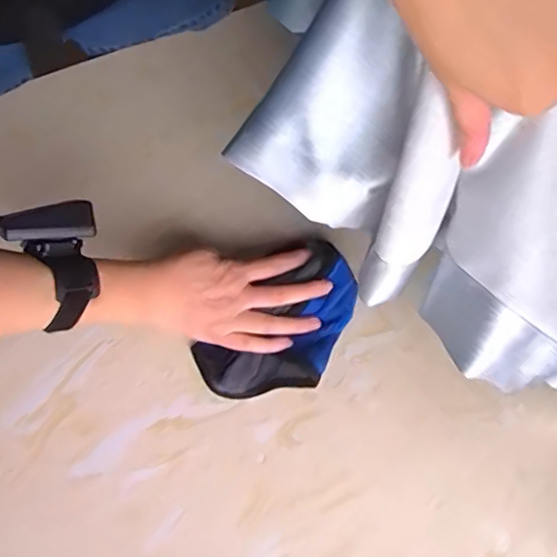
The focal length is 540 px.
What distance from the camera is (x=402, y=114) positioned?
33.7cm

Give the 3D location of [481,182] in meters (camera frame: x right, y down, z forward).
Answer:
(0.134, -0.064, 0.350)

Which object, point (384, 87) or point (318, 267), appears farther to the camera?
point (318, 267)

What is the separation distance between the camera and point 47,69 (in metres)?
0.610

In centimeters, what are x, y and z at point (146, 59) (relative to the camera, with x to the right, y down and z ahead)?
(-15.6, -25.9, 61.6)

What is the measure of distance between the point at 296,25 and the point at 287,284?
291 millimetres

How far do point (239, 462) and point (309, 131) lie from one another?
0.306 meters

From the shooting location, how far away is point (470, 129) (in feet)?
0.931

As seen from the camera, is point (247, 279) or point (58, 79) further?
point (58, 79)

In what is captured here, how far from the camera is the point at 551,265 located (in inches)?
13.73

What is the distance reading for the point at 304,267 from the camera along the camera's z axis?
1.674ft

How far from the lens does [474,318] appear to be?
14.41 inches

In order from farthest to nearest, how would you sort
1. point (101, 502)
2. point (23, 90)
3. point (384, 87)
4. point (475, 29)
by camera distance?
point (23, 90), point (101, 502), point (384, 87), point (475, 29)

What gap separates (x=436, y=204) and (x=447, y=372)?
0.750 ft

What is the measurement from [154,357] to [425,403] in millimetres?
258

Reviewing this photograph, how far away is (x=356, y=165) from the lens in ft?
1.186

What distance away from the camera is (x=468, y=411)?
50.0cm

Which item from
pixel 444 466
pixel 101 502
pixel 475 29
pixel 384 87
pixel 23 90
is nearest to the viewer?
pixel 475 29

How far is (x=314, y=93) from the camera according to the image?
1.112ft

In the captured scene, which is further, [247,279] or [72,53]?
[72,53]

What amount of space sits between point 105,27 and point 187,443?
0.453 metres

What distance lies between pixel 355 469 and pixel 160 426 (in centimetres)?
18.0

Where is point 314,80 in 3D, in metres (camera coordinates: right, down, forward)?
(0.023, -0.126, 0.334)
